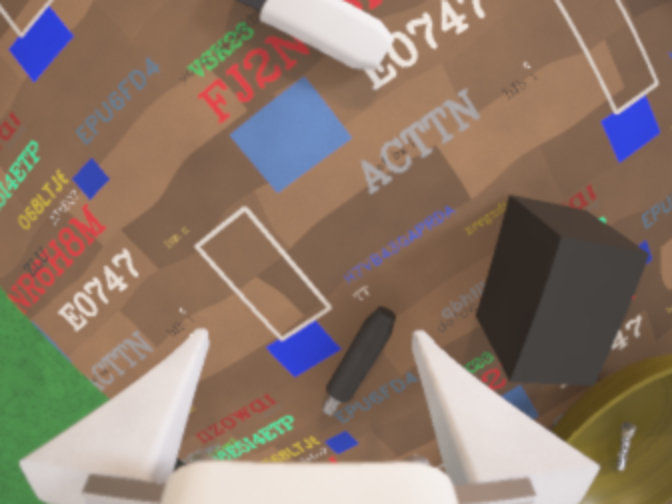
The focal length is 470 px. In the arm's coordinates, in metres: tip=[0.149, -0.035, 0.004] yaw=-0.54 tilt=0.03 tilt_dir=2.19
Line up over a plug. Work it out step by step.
Plug: pixel (359, 359)
Going straight down, the gripper lands at: (313, 290)
Offset right in the image ≈ 0.017 m
Offset up in the image ≈ -0.021 m
Image right, in the arm's axes = (cos(yaw), sin(yaw)) = (cos(-0.54), sin(-0.54)) = (0.858, -0.514)
Image up, in the arm's axes = (-sin(yaw), cos(yaw)) = (0.514, 0.858)
Move = offset right × image right + offset up × image up = 0.017 × (0.858, -0.514) + (-0.021) × (0.514, 0.858) = (0.004, -0.027) m
Goal = tip + move = (0.149, -0.035) + (0.004, -0.027) = (0.153, -0.062) m
Distance to move = √(0.004² + (-0.027)²) = 0.027 m
Lined up before moving (within 0.02 m)? 0.027 ≥ 0.02, so no
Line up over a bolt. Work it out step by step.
Bolt: pixel (623, 443)
Going straight down, the gripper lands at: (313, 290)
Offset right in the image ≈ 0.156 m
Offset up in the image ≈ -0.078 m
Image right, in the arm's axes = (cos(yaw), sin(yaw)) = (cos(-0.54), sin(-0.54)) = (0.858, -0.514)
Image up, in the arm's axes = (-sin(yaw), cos(yaw)) = (0.514, 0.858)
Move = offset right × image right + offset up × image up = 0.156 × (0.858, -0.514) + (-0.078) × (0.514, 0.858) = (0.094, -0.147) m
Goal = tip + move = (0.149, -0.035) + (0.094, -0.147) = (0.243, -0.182) m
Distance to move = √(0.094² + (-0.147)²) = 0.174 m
Lined up before moving (within 0.02 m)? 0.174 ≥ 0.02, so no
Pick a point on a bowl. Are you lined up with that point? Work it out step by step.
Bowl: pixel (659, 447)
Going straight down, the gripper lands at: (313, 290)
Offset right in the image ≈ 0.187 m
Offset up in the image ≈ -0.086 m
Image right, in the arm's axes = (cos(yaw), sin(yaw)) = (cos(-0.54), sin(-0.54)) = (0.858, -0.514)
Image up, in the arm's axes = (-sin(yaw), cos(yaw)) = (0.514, 0.858)
Move = offset right × image right + offset up × image up = 0.187 × (0.858, -0.514) + (-0.086) × (0.514, 0.858) = (0.116, -0.170) m
Goal = tip + move = (0.149, -0.035) + (0.116, -0.170) = (0.265, -0.205) m
Distance to move = √(0.116² + (-0.170)²) = 0.206 m
Lined up (within 0.02 m)? 0.206 ≥ 0.02, so no
